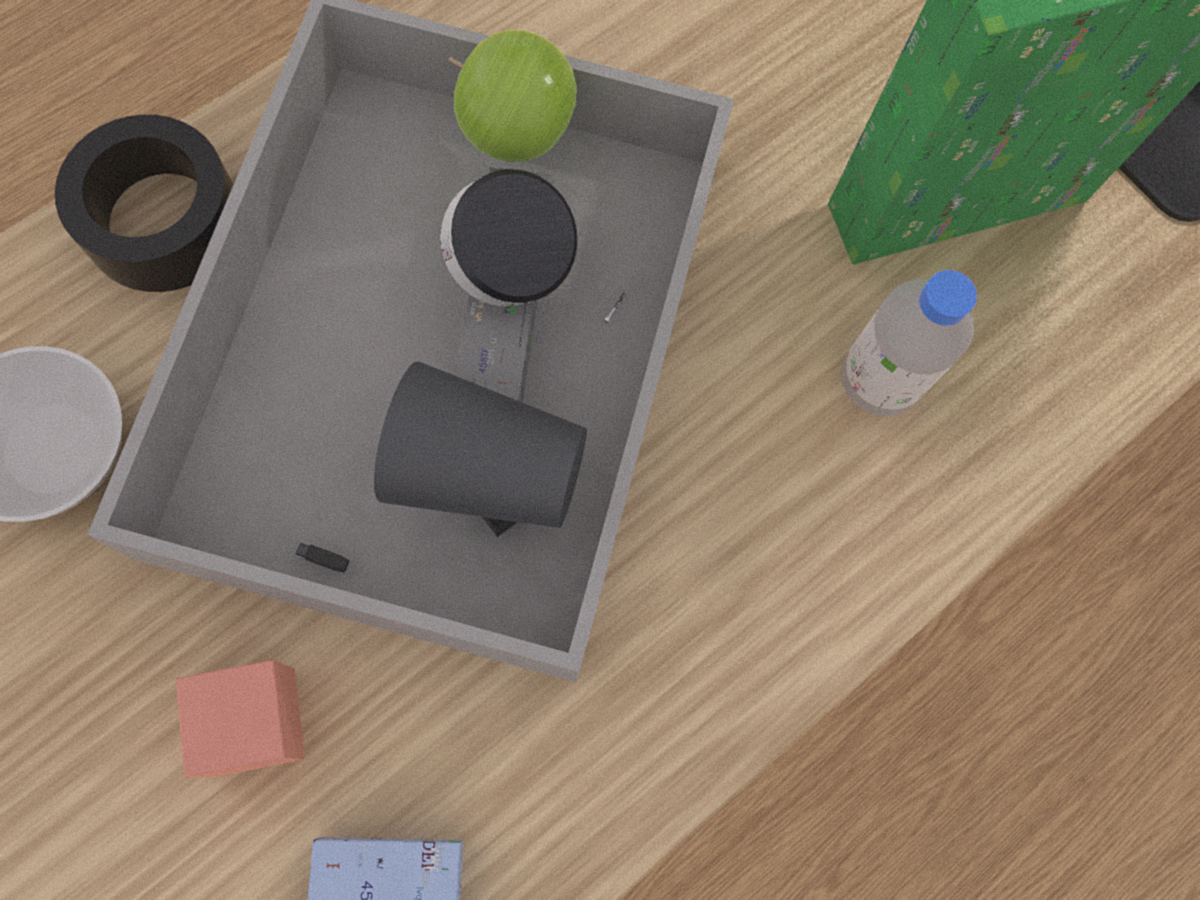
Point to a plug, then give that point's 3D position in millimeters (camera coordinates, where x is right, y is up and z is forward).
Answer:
[323,557], at (-179, -70, 709)

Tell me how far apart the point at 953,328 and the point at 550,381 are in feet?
0.881

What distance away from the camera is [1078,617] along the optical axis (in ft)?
4.584

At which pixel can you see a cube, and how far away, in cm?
(239, 719), 63.4 cm

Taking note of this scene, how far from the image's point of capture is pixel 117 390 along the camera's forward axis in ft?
2.449

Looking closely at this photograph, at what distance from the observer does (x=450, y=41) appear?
0.757 m

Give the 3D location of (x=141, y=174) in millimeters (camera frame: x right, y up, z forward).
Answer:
(-330, 199, 788)

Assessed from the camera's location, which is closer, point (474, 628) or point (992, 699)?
point (474, 628)

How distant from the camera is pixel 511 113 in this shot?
2.272ft

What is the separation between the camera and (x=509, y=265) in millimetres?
694

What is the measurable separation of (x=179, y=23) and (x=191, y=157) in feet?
3.278

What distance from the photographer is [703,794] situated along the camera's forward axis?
2.257 feet

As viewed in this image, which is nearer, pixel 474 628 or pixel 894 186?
pixel 474 628

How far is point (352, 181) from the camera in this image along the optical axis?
0.797 metres

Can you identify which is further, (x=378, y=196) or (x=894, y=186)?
(x=378, y=196)

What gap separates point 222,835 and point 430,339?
0.346 meters

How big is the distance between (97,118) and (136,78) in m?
0.081

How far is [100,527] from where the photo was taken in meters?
0.644

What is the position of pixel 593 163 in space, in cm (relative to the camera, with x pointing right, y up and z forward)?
(-0.5, 21.2, 81.0)
